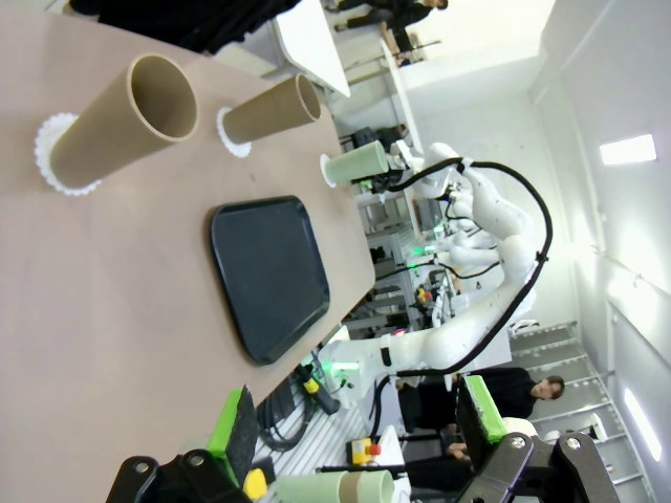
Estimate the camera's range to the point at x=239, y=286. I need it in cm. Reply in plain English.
In this image, the depth of the point at x=239, y=286 is roughly 58.5 cm.
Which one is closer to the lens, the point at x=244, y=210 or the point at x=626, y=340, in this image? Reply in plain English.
Checking the point at x=244, y=210 against the point at x=626, y=340, the one with less depth is the point at x=244, y=210.
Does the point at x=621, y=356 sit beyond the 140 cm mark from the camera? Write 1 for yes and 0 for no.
1
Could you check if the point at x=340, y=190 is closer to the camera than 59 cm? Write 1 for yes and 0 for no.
0
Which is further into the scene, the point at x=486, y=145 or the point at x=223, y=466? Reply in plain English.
Given the point at x=486, y=145 and the point at x=223, y=466, the farther one from the lens is the point at x=486, y=145.
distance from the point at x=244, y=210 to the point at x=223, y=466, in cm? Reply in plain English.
Between the point at x=244, y=210 and the point at x=223, y=466, the distance is 57.9 cm.
